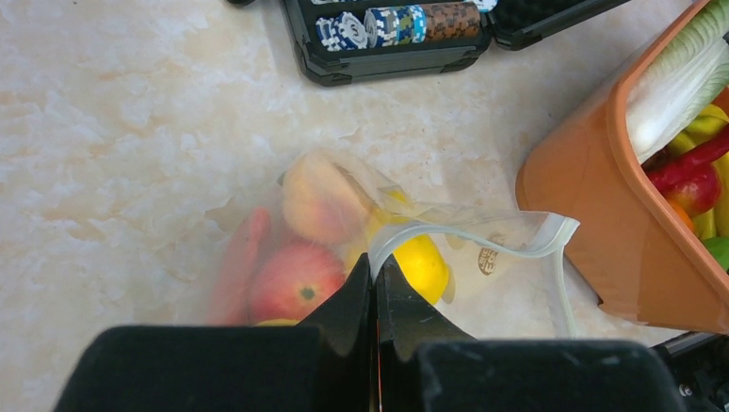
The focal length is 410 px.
The camera depth at point [663, 274] is 0.33m.
By my estimate, point [90, 96] is 0.37m from the camera.
The distance from the camera to point [404, 113] is 0.45m.
Point [90, 96] and point [103, 10] are 0.09m apart.
Looking through the camera, point [505, 88] is about 0.50m away.
Of point [181, 192] and point [397, 115], the camera is farther from point [397, 115].
Point [103, 10] sits 0.39m from the camera.
The vector from point [397, 115] to point [505, 88] has a length of 0.15m.
